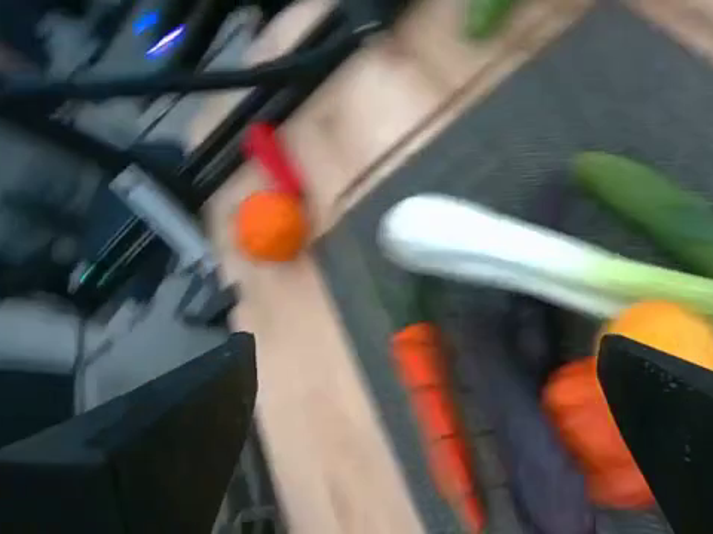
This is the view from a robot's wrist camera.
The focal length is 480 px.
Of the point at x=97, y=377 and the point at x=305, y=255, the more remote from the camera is the point at x=97, y=377.
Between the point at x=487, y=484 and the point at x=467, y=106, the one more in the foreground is the point at x=487, y=484.
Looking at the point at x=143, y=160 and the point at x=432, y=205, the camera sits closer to the point at x=432, y=205.
